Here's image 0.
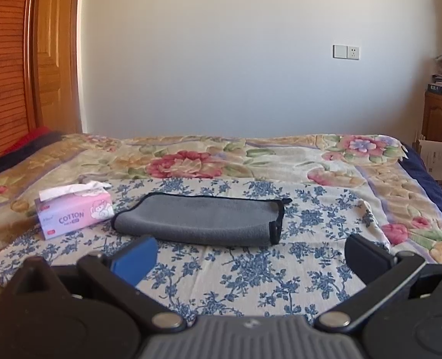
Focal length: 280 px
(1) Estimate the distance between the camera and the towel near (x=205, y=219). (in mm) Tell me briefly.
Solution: Somewhere near 518 mm.
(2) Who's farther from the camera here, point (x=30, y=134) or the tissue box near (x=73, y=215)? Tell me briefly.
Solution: Point (x=30, y=134), by depth.
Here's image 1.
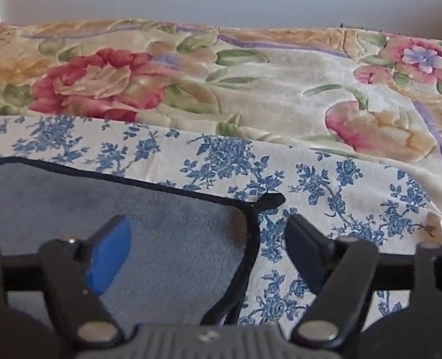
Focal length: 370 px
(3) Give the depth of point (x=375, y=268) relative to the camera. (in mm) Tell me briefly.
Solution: About 82 mm.
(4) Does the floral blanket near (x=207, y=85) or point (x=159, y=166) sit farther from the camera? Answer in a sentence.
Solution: The floral blanket near (x=207, y=85) is the more distant one.
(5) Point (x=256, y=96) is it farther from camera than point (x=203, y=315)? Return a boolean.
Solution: true
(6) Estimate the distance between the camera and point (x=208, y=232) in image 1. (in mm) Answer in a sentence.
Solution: The depth is 313 mm.
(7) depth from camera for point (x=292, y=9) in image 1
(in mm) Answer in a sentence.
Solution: It's roughly 1401 mm from the lens.
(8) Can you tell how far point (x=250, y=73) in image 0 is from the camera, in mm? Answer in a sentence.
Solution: Point (x=250, y=73) in image 0 sits about 1713 mm away.
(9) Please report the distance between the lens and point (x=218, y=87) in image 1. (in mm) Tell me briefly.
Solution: Somewhere near 593 mm.
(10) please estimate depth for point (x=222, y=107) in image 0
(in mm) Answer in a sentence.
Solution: It's about 1833 mm away.
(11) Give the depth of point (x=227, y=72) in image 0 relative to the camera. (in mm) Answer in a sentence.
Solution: I'd say 1739 mm.
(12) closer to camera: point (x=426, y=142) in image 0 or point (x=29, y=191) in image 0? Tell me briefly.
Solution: point (x=29, y=191) in image 0
